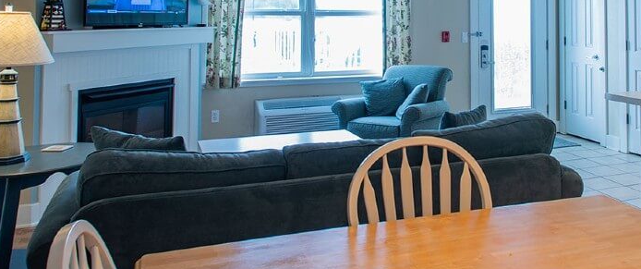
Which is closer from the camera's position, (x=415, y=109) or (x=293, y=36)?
(x=415, y=109)

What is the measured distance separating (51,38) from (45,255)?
1.96 metres

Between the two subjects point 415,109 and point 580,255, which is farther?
point 415,109

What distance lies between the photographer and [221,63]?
20.5 ft

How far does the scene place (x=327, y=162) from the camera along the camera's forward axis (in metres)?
2.48

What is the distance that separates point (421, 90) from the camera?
18.2 feet

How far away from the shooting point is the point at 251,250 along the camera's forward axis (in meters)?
1.66

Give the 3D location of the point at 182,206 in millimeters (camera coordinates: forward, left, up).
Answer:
(2315, 427, -229)

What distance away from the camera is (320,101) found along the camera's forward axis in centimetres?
645

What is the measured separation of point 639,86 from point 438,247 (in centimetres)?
475

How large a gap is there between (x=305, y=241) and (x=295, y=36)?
504 cm

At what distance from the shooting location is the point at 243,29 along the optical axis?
637 centimetres

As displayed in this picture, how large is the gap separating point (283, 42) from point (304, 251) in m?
5.08

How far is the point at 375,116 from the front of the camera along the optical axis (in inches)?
232

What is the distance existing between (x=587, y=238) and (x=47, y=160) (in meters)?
2.59

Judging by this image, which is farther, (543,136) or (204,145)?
(204,145)

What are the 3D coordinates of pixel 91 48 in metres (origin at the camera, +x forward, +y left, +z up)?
(4.42, 1.35, 0.53)

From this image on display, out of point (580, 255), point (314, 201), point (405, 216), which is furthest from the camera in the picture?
point (314, 201)

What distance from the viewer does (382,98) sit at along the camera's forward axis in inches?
231

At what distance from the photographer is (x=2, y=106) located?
3325 millimetres

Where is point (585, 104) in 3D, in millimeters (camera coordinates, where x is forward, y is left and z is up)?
(6577, -2726, 297)

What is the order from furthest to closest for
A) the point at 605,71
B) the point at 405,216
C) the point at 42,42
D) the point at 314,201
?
the point at 605,71 → the point at 42,42 → the point at 314,201 → the point at 405,216

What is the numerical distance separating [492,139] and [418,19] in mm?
4261
